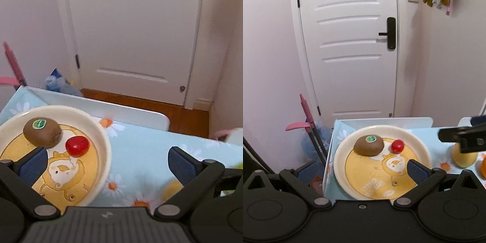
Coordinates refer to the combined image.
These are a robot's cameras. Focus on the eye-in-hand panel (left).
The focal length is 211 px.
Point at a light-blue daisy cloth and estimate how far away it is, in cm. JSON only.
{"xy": [146, 146], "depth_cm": 31.3}
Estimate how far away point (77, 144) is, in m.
0.292
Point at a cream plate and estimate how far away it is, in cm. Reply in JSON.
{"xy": [61, 110], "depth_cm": 34.3}
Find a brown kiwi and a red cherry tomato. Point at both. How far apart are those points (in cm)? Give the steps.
Brown kiwi: pixel (42, 132), depth ≈ 29.8 cm
Red cherry tomato: pixel (77, 146), depth ≈ 29.1 cm
Offset in the image plane ≈ 5.6 cm
Depth offset = 29.8 - 29.1 = 0.7 cm
Distance = sqrt(offset in the image plane^2 + depth offset^2) = sqrt(5.6^2 + 0.7^2) = 5.6 cm
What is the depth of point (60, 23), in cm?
125.9
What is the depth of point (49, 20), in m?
1.141
